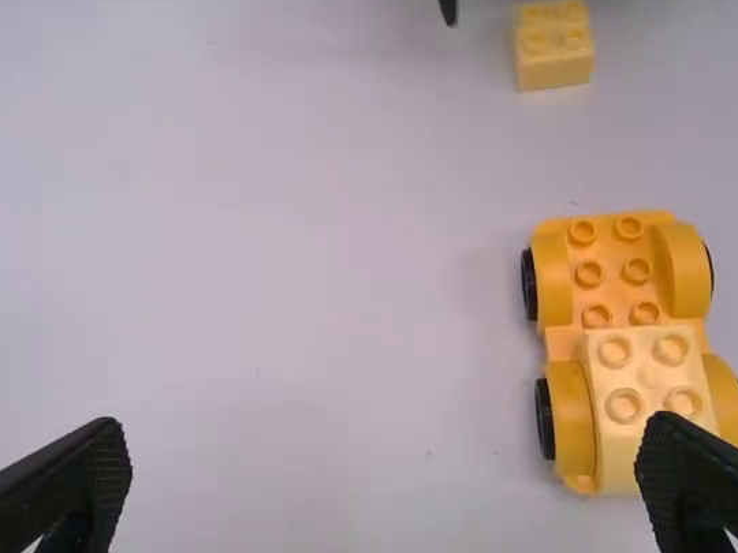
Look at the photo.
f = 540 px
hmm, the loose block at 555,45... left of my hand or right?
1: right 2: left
1
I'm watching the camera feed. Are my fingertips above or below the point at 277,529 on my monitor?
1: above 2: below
1
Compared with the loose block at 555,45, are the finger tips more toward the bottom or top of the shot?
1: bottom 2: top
1
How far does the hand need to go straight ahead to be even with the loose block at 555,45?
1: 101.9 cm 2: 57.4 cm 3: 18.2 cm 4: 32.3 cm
3
